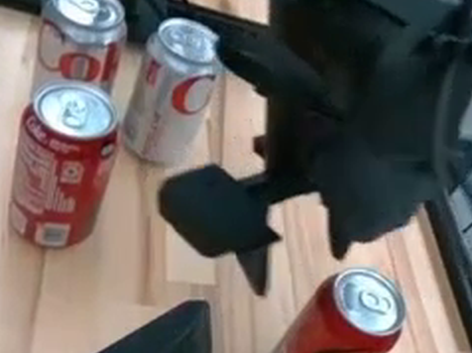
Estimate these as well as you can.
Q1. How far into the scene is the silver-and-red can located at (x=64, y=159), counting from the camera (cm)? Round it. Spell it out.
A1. Forty-two centimetres

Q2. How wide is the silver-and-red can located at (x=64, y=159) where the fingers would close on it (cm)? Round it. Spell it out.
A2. Six centimetres

